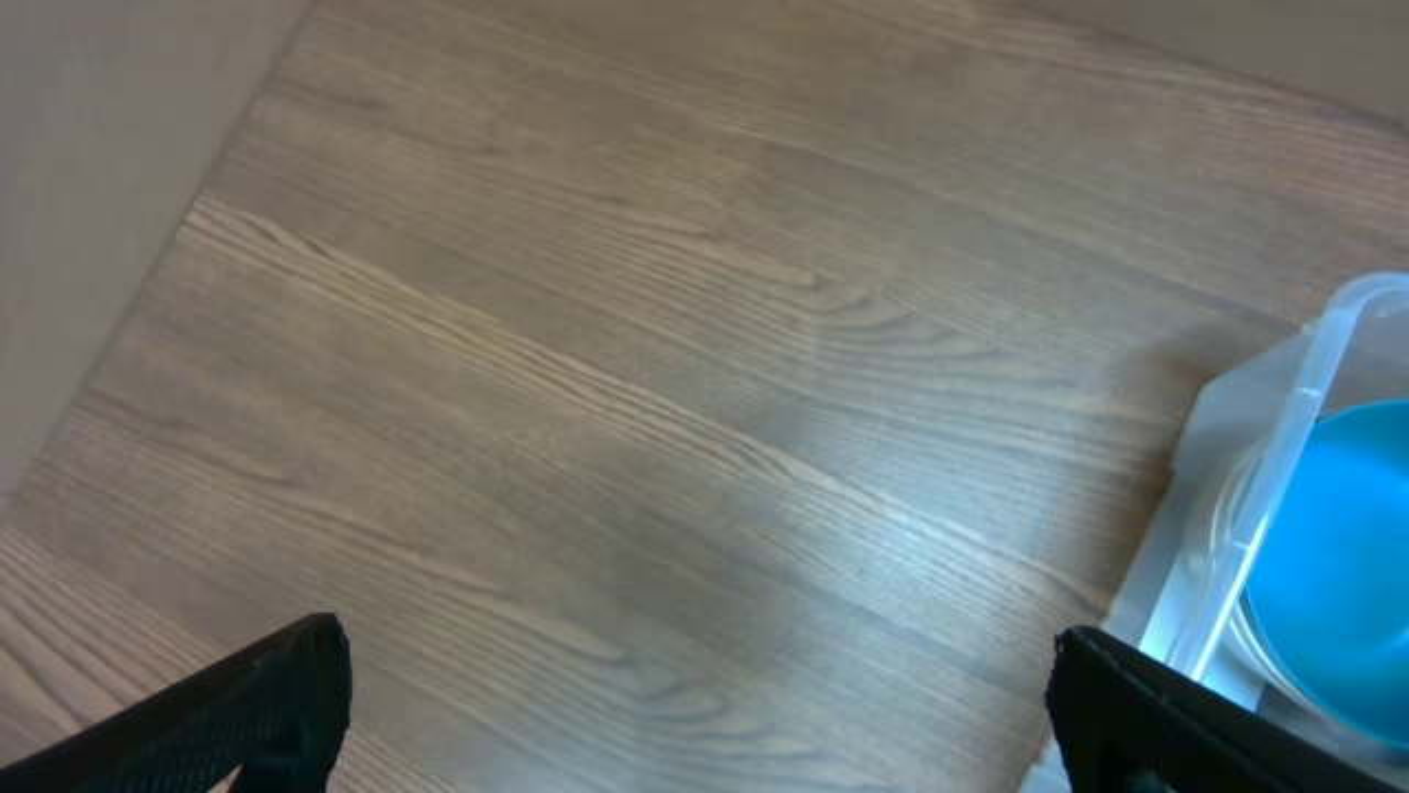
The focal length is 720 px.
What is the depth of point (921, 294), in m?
0.492
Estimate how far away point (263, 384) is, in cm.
52.3
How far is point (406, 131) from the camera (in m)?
0.553
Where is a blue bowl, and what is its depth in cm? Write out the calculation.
Position in the image: (1328, 584)
Edges: (1328, 419), (1328, 712)
Span in pixels = 712 - 419 = 293 px
True span ≈ 15.3 cm
Distance = focal length · true span / span in pixels = 720 · 15.3 / 293 = 37.6 cm
